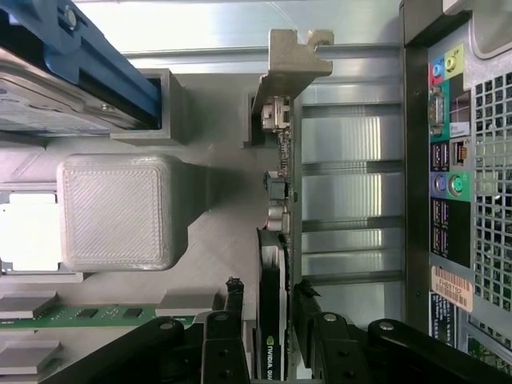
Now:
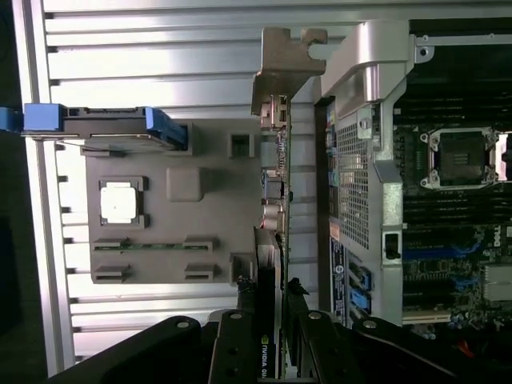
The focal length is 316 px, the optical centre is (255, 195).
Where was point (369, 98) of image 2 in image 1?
out of view
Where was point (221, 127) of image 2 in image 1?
[231, 88]
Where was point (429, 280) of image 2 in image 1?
out of view
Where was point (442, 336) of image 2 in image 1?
out of view
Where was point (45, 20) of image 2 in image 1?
out of view
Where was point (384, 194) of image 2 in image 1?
out of view
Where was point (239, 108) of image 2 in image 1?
[261, 55]
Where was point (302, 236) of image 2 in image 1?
[374, 287]
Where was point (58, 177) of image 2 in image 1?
out of view
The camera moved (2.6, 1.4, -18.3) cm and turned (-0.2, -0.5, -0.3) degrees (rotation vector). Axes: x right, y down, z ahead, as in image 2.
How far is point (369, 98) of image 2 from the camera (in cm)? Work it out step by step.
In image 1: out of view, so can't triangulate
Estimated depth ≈ 24.2 cm
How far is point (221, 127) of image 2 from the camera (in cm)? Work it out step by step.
In image 1: (231, 88)
Lens distortion: small
Without the rotation = (231, 88) rotated by (0.2, 0.5, 0.3) degrees = (234, 87)
Disparity in y = 87 - 127 = -40 px
Pixels from centre = 87 - 195 = -108 px
Depth = (focal length * move down - pixels from centre * move ahead) / disparity = (316 * 1.4 - (-108) * (-18.3)) / (-40) = (442.4 - 1976.4) / (-40) = -1534 / (-40) = 38.4 cm
